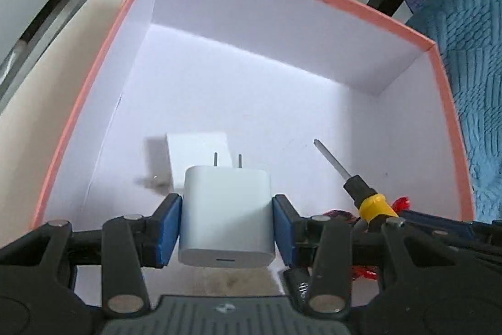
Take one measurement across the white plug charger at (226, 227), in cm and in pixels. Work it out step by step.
Real size ≈ 4.6 cm
Edges: (226, 167), (226, 267)
Size in pixels = 267 − 167 = 100 px
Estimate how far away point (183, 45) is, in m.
0.371
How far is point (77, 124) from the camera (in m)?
0.187
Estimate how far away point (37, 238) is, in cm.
8.3
